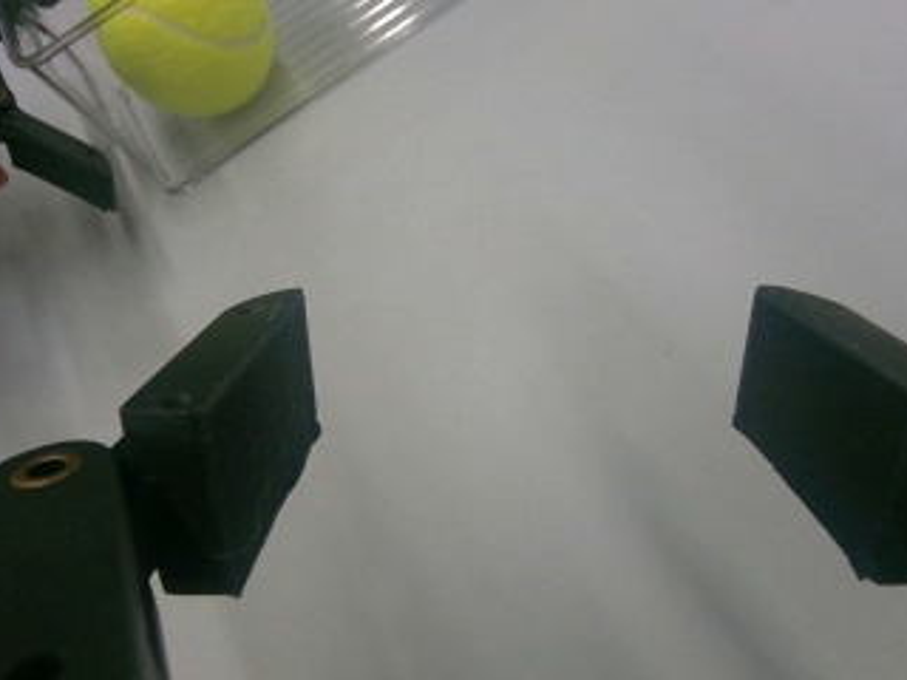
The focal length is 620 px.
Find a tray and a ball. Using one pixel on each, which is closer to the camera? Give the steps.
Tray: pixel (310, 72), depth ≈ 27.6 cm
Ball: pixel (185, 49), depth ≈ 23.2 cm
Depths: 23.2 < 27.6
Closer: ball
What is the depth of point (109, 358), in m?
0.237
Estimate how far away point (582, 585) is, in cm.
15.9
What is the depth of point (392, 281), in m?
0.217
